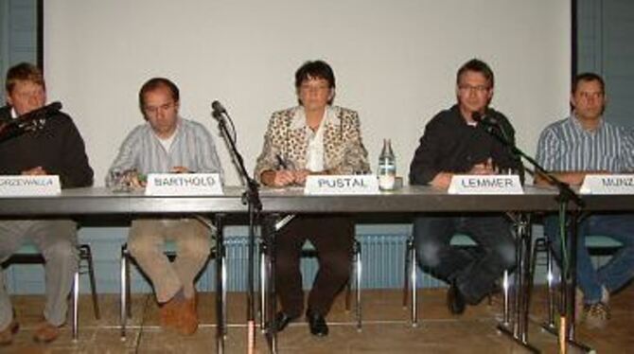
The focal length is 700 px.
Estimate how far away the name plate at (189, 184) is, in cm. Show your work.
Opposite edges: (145, 185), (222, 185)
Physical size parallel to the image plane ≈ 29.7 cm
Size in pixels = 222 - 145 = 77 px
Distance from the camera = focal length × physical size / size in pixels = 700 × 29.7 / 77 = 270.0 cm
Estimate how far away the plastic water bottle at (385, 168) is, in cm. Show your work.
Opposite edges: (386, 139), (386, 191)
Physical size parallel to the image plane ≈ 22.2 cm
Size in pixels = 191 - 139 = 52 px
Distance from the camera = focal length × physical size / size in pixels = 700 × 22.2 / 52 = 298.8 cm
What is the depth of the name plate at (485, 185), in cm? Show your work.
Opposite edges: (448, 185), (522, 185)
Physical size parallel to the image plane ≈ 29.5 cm
Size in pixels = 522 - 448 = 74 px
Distance from the camera = focal length × physical size / size in pixels = 700 × 29.5 / 74 = 279.1 cm
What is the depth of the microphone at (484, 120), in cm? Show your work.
Opposite edges: (471, 115), (497, 121)
Physical size parallel to the image plane ≈ 10.4 cm
Size in pixels = √((497 - 471)² + (121 - 115)²) = 27 px
Distance from the camera = focal length × physical size / size in pixels = 700 × 10.4 / 27 = 269.6 cm
